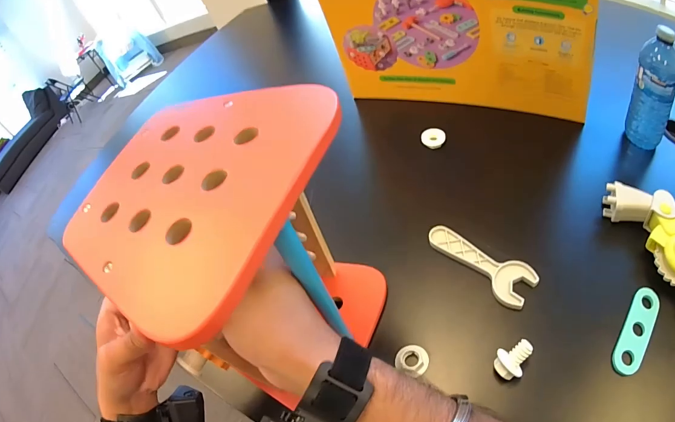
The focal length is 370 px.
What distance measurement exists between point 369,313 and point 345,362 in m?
0.17

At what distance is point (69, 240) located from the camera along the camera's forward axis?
20.3 cm

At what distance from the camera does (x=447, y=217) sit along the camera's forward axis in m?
0.61

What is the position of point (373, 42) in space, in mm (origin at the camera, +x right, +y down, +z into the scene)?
(55, -258, 527)

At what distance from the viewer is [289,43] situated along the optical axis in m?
1.47

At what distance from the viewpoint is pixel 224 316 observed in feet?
0.48

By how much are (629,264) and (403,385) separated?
0.41m

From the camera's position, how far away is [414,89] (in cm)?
56.6

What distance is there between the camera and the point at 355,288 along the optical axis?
389 millimetres

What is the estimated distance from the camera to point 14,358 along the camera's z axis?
1611 millimetres

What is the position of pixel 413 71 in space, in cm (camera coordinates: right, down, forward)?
(11.6, -21.9, 54.2)

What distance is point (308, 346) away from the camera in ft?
0.68

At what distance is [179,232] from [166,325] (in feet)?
0.17

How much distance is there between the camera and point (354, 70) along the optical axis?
58.4cm

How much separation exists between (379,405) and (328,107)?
17.7cm

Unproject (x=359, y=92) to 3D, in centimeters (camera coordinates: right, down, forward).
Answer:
(3.8, -20.3, 61.2)
